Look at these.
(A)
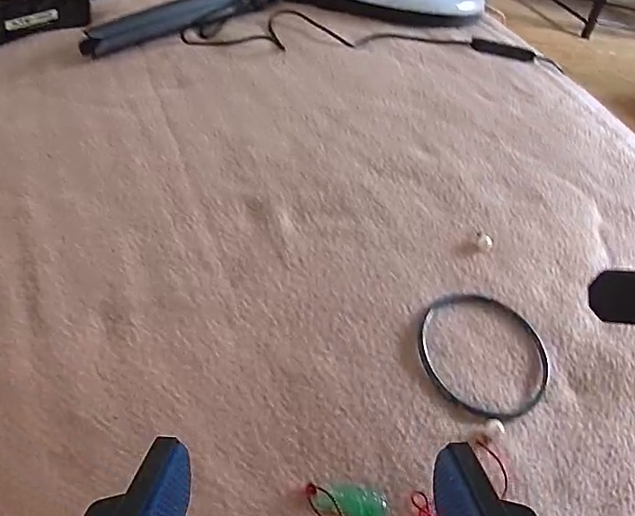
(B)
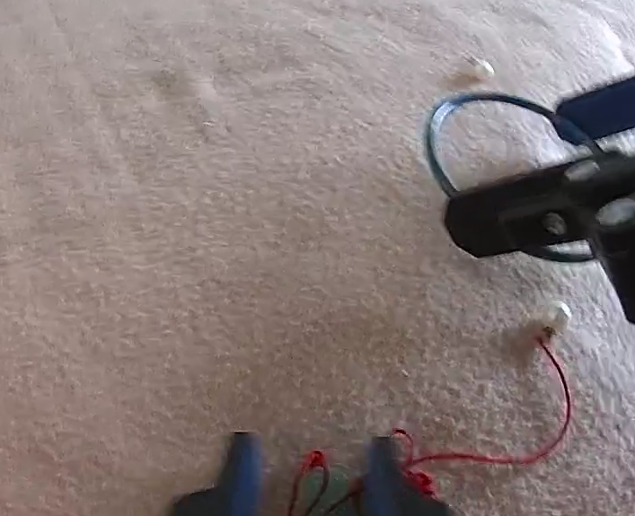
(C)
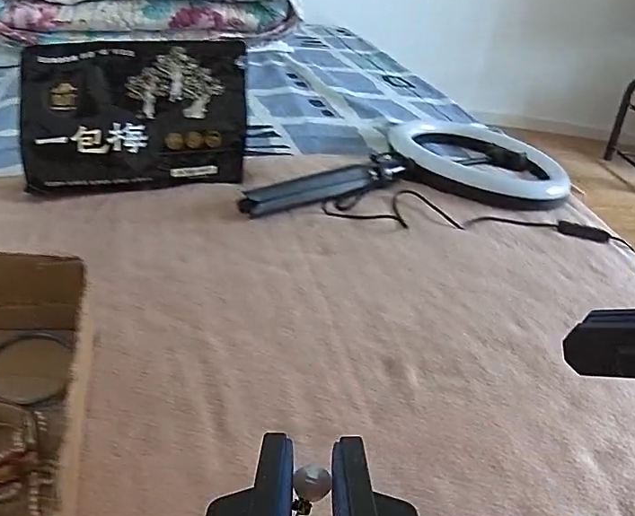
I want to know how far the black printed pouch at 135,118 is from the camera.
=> 20.6 in
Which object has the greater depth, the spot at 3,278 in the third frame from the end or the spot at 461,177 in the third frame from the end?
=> the spot at 461,177 in the third frame from the end
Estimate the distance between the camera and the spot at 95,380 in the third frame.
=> 13.2 in
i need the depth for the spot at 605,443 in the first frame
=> 9.1 in
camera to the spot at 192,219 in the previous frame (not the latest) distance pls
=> 6.6 in
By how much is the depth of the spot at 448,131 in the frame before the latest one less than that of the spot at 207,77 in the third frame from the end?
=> 7.8 in
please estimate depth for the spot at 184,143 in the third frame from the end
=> 13.2 in
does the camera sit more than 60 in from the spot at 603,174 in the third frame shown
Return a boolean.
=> true
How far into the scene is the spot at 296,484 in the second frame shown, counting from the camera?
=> 4.8 in
